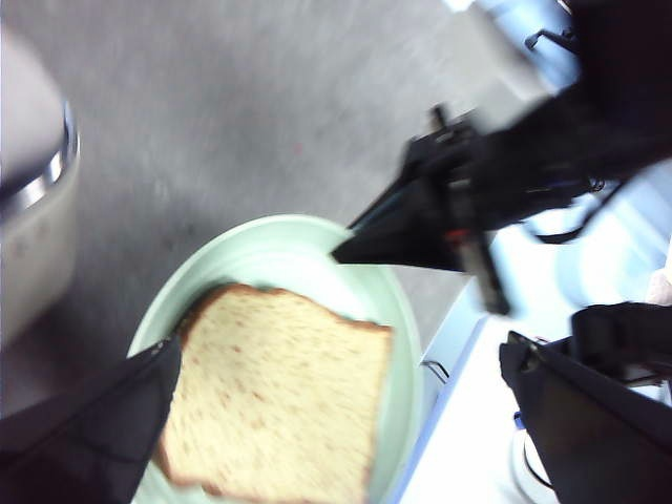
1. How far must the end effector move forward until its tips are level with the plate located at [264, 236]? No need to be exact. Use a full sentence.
Along where the gripper points, the separation between its tips and the plate located at [264, 236] is 15 cm.
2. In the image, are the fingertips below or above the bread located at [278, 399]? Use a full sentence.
The fingertips appear above the bread located at [278, 399] in the image.
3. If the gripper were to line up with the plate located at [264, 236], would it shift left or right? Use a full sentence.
To center on the plate located at [264, 236], the arm must translate left.
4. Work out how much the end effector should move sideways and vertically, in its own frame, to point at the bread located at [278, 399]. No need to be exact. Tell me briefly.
Shift 4 cm to the left and 9 cm down.
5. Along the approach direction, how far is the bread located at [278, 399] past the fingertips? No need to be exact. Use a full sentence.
The approach depth from the fingertips to the bread located at [278, 399] is about 10 cm.
